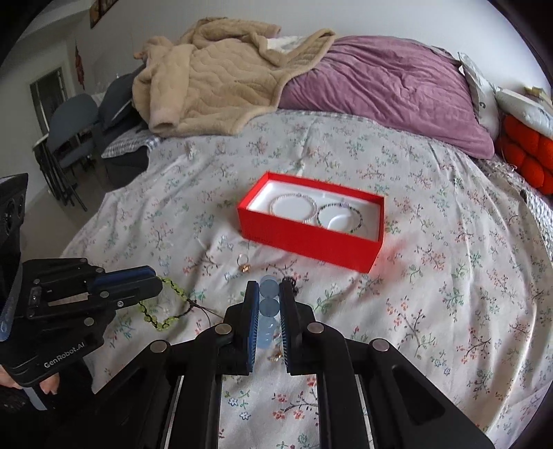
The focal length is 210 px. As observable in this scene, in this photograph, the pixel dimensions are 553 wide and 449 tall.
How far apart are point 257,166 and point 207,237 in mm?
202

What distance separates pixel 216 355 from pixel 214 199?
0.322 meters

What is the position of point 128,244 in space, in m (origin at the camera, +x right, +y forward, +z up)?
(-0.257, 0.321, -0.019)

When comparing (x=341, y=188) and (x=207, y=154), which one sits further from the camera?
(x=207, y=154)

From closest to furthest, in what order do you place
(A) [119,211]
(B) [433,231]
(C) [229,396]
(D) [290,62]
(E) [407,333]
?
1. (C) [229,396]
2. (E) [407,333]
3. (B) [433,231]
4. (A) [119,211]
5. (D) [290,62]

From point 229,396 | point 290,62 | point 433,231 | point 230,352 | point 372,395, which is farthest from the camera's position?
point 290,62

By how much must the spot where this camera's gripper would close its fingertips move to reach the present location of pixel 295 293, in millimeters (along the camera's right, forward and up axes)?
(27, 106, -31)

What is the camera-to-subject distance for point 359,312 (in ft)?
0.679

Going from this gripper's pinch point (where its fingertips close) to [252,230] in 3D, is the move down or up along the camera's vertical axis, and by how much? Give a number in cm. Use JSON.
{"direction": "up", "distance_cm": 4.2}

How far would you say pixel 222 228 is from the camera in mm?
307

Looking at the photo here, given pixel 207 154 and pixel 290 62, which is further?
pixel 290 62

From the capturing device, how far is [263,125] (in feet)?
1.729

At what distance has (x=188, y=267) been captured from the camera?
27.0 cm

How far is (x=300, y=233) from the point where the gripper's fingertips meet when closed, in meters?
0.128

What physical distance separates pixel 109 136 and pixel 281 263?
50.41 inches

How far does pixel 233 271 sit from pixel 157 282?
0.128m

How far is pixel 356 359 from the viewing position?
0.062 m

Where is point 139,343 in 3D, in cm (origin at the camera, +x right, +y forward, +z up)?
(-15.4, 19.1, -12.9)

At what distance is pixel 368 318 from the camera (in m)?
0.200

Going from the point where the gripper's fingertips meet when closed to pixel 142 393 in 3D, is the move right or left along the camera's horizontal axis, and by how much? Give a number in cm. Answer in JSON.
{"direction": "left", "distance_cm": 4.0}

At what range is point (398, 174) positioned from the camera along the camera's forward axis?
370 mm

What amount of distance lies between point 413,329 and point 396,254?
108 mm

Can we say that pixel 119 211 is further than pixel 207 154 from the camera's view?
No

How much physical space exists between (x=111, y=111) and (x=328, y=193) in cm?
120.4

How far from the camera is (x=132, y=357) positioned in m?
0.177

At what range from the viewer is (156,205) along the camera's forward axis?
1.302 ft

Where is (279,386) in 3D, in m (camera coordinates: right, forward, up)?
(0.008, 0.162, -0.143)
